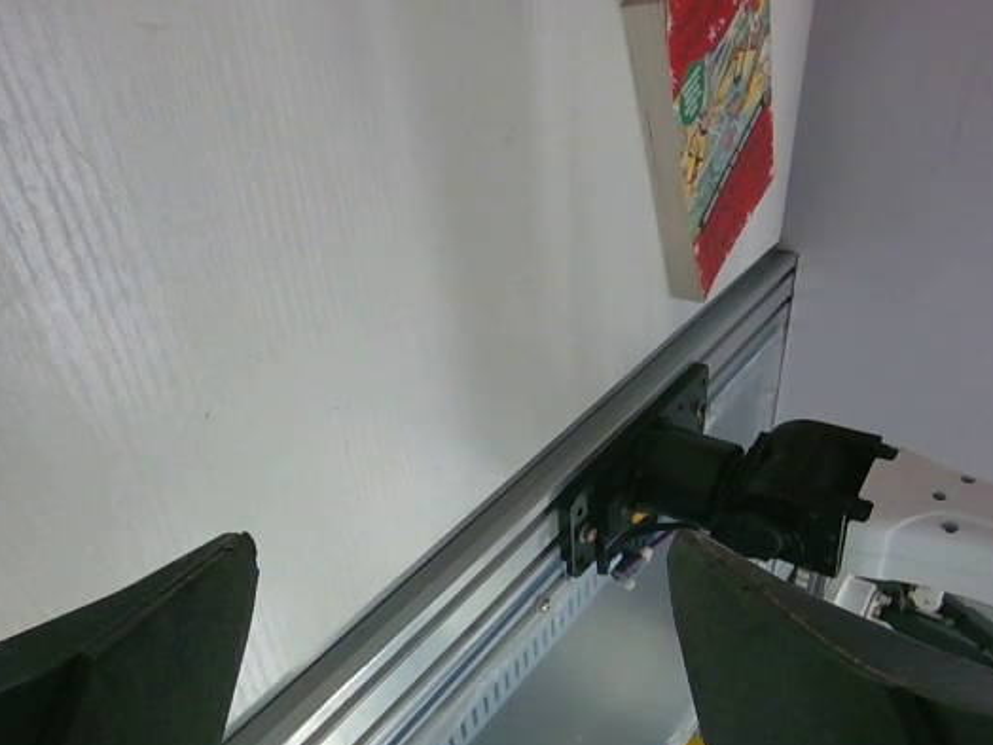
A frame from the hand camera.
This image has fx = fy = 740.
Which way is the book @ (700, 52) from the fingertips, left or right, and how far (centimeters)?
13 cm to the right, more or less.
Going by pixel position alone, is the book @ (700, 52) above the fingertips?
Yes.
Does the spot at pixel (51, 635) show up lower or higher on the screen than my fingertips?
The spot at pixel (51, 635) is lower in the photo.
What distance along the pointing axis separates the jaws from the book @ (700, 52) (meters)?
0.33 m forward.
